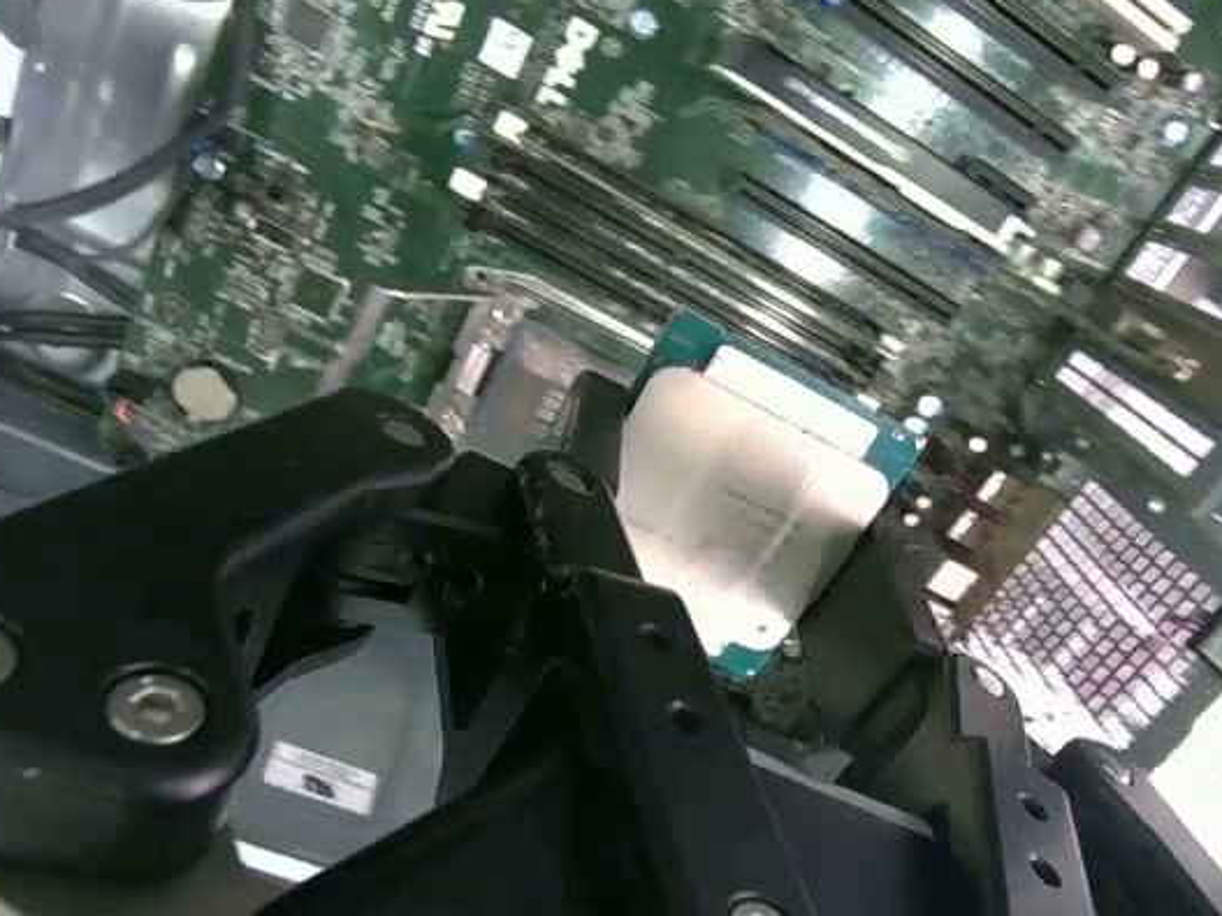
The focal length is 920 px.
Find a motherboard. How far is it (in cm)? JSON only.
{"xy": [886, 184], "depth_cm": 23.6}
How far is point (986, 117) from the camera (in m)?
0.292
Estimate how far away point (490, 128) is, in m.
0.275
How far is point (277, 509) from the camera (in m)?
0.084
